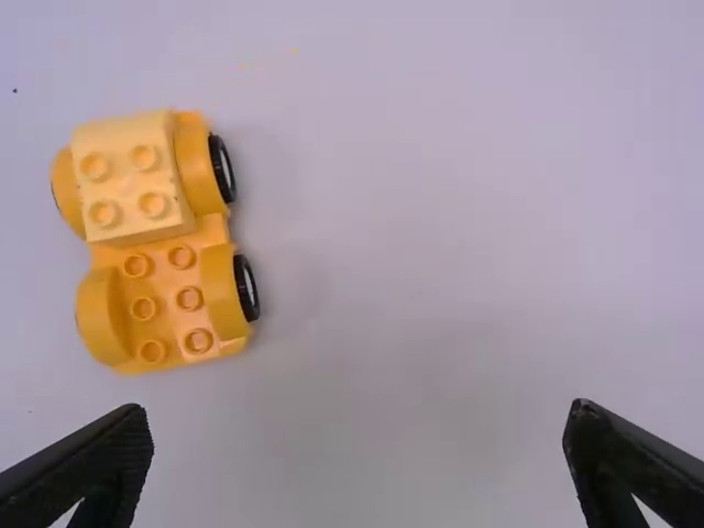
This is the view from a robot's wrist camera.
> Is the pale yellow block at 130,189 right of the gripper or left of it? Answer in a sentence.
Horizontally, the pale yellow block at 130,189 is offset from the gripper to the left.
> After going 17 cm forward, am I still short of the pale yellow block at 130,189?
no
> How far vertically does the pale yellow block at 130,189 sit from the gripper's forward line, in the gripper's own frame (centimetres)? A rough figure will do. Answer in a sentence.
In the end effector's frame, the pale yellow block at 130,189's up/down displacement from the approach line is 3 cm up.
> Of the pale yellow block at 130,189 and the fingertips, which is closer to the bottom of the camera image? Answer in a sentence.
The fingertips are nearer the bottom of the camera image than the pale yellow block at 130,189.
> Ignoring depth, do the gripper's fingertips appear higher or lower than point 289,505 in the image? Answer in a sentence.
In the image, the gripper's fingertips appear higher than point 289,505.
